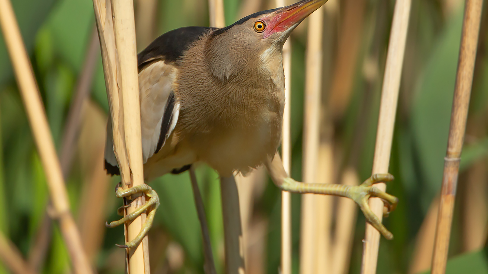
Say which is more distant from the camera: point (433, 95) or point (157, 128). point (433, 95)
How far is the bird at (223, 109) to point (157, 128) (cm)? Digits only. 4.2
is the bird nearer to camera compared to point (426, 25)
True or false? True
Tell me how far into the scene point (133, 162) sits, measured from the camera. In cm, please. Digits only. 44.7
